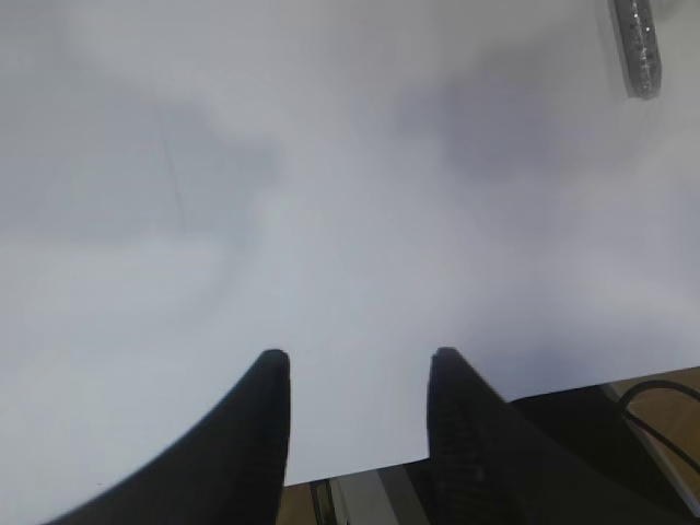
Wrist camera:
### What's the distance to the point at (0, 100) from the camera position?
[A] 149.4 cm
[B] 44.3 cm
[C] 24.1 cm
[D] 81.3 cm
C

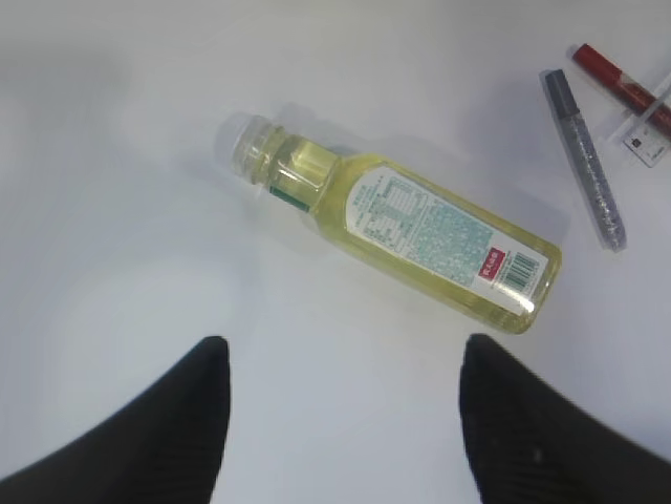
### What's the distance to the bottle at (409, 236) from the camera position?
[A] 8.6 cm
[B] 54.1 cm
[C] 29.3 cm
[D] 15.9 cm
C

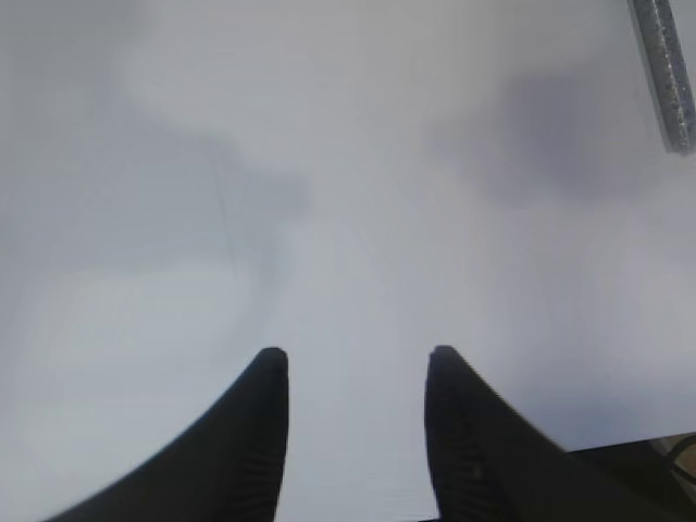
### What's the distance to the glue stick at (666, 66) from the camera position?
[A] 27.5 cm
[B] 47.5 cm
A

